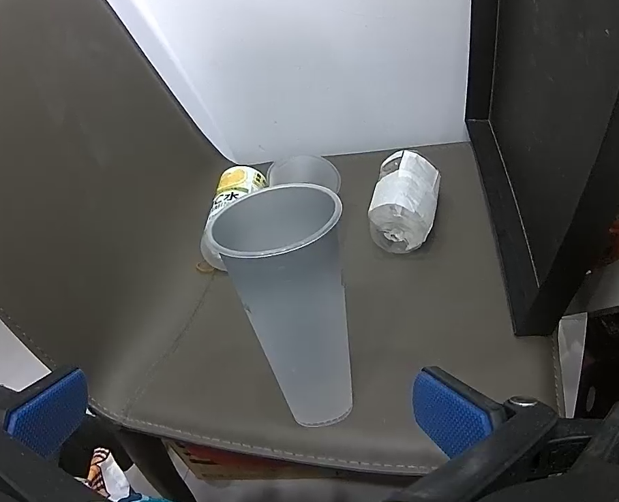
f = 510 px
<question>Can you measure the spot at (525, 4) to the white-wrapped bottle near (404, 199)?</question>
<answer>Approximately 24.0 centimeters.</answer>
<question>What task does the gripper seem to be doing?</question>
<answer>It seems to be reaching toward the items on the seat, perhaps to pick up a cup.</answer>
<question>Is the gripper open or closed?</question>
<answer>It is open.</answer>
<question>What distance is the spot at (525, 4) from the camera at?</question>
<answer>Approximately 43.7 centimeters.</answer>
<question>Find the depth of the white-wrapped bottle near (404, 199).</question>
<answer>Approximately 49.3 centimeters.</answer>
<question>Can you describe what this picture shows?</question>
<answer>A gripper with blue pads faces a grey-brown chair seat holding a tall translucent plastic cup, another clear cup behind it, a bottle with a yellow and white label, and a clear bottle wrapped in white.</answer>
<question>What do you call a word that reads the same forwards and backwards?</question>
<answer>It is called a palindrome.</answer>
